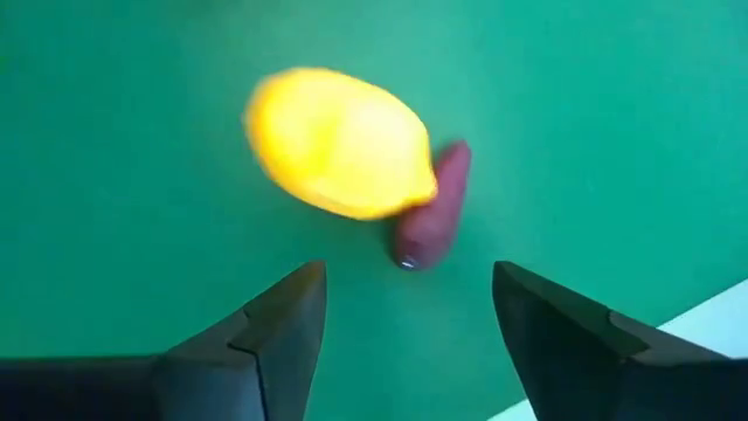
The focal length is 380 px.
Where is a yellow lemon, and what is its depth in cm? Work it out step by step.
Pixel: (339, 138)
Endpoints: (320, 206), (366, 83)
Size in pixels = sqrt((366 - 320)**2 + (206 - 83)**2) = 131 px
Actual size ~ 4.5 cm
Distance from the camera = focal length * actual size / size in pixels = 380 * 4.5 / 131 = 13.1 cm
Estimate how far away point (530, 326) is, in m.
0.083
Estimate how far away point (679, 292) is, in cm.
17.7
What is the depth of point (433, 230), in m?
0.146
